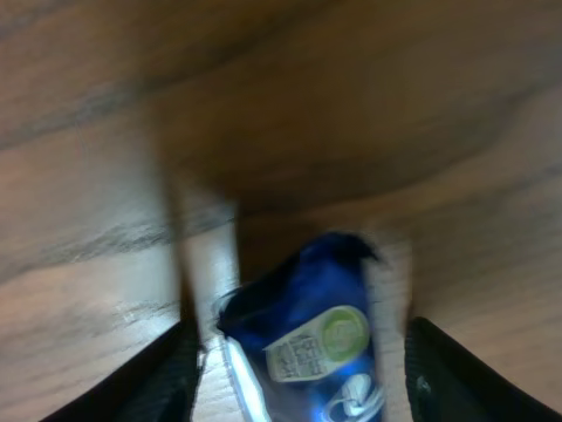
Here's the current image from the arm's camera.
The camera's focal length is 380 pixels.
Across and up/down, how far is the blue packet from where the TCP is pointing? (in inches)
left 0.0 inches, then up 0.9 inches
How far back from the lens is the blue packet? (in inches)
2.8 inches
